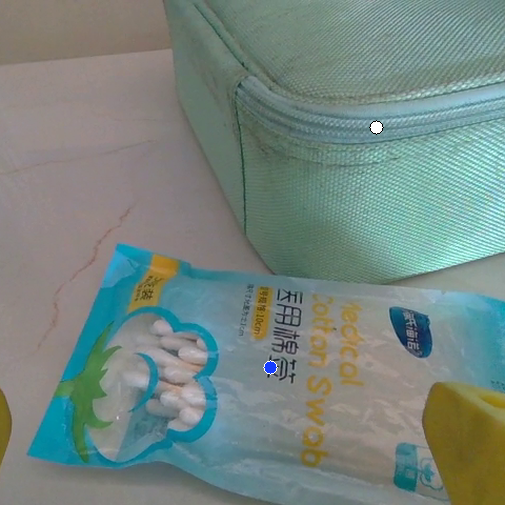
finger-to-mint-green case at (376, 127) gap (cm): 9.4
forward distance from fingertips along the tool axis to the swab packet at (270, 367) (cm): 4.9
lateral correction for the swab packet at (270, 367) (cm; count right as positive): 2.1
